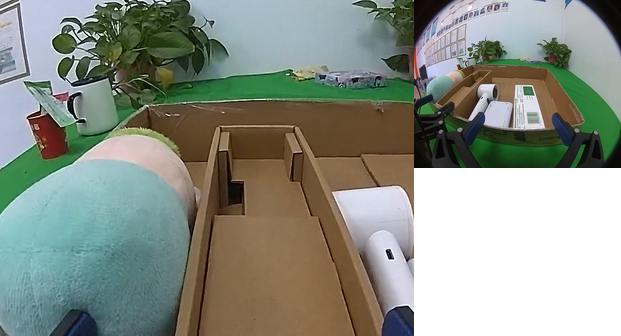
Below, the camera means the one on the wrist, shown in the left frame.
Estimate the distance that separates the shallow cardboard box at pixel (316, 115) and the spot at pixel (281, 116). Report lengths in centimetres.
4.2 cm.

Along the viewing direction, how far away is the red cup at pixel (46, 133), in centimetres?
56.1 cm.

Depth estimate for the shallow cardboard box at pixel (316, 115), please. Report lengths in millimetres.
401 mm.

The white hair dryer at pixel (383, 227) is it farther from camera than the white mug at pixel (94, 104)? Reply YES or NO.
NO.

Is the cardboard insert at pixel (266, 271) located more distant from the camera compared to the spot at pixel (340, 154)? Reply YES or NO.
NO.

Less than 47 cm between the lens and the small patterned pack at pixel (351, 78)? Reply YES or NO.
NO.

